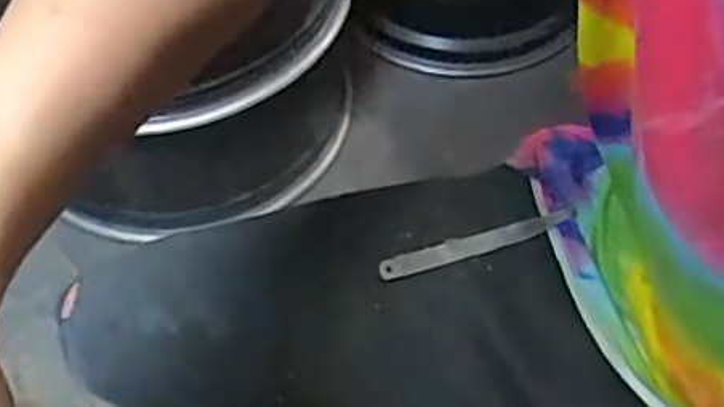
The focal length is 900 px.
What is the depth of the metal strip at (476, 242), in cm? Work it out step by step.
Opposite edges: (378, 273), (572, 215)
Actual span: about 12.3 cm
Span in pixels = sqrt((572 - 378)^2 + (273 - 215)^2) = 202 px
Depth = focal length * actual span / span in pixels = 900 * 12.3 / 202 = 54.8 cm
